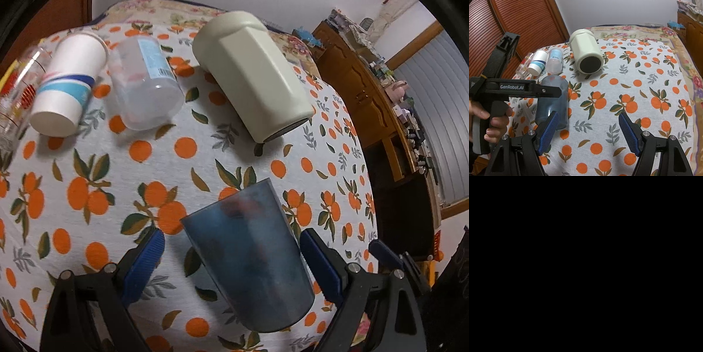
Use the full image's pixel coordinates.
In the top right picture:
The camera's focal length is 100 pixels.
1. Please work out how wide the cream mug located at (587, 54) is.
~69 mm
